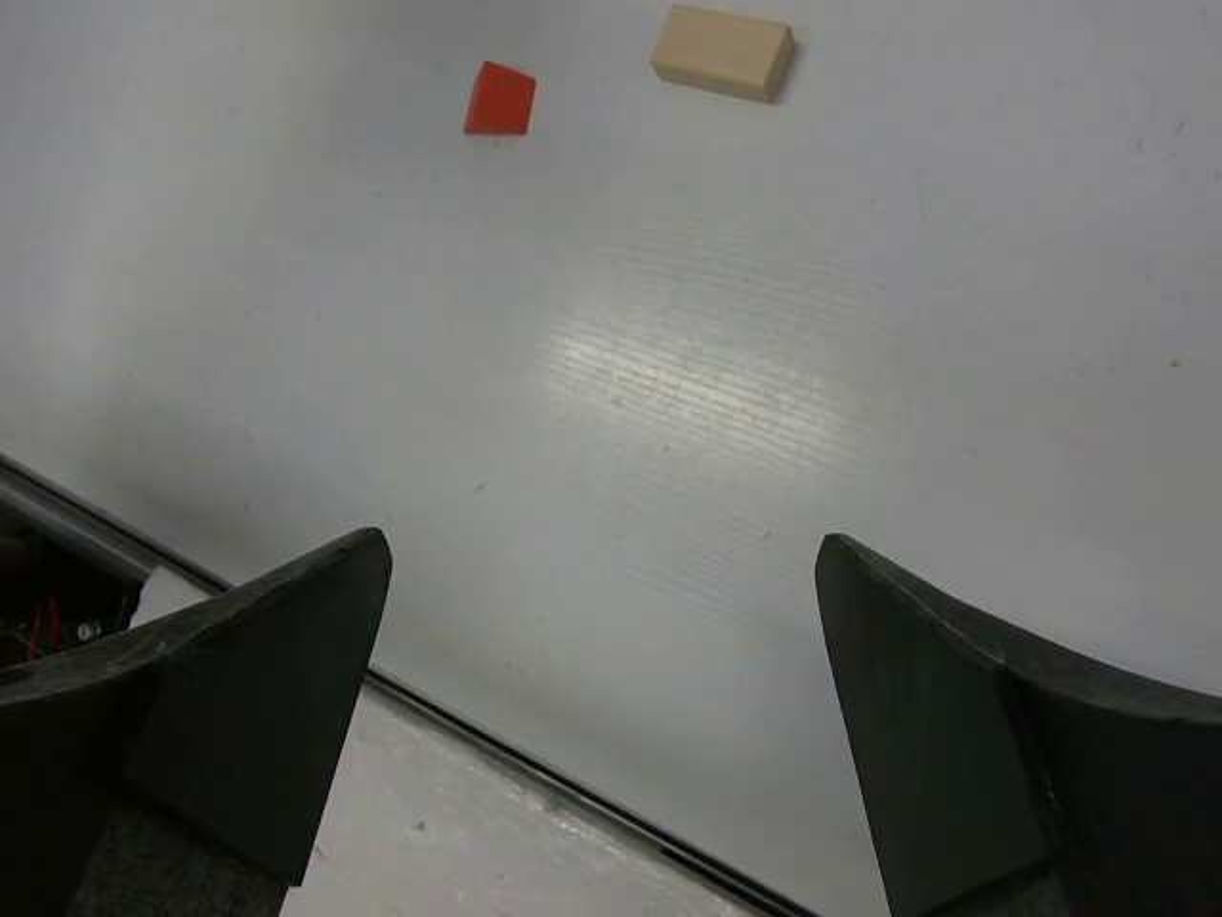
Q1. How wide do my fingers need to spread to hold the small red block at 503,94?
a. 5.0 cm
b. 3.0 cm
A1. b.

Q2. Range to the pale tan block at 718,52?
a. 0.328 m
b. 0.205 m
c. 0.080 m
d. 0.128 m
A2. a.

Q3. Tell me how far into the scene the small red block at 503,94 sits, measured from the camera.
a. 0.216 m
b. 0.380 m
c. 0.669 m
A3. b.

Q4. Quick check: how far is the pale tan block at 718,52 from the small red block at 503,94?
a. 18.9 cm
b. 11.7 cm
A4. b.

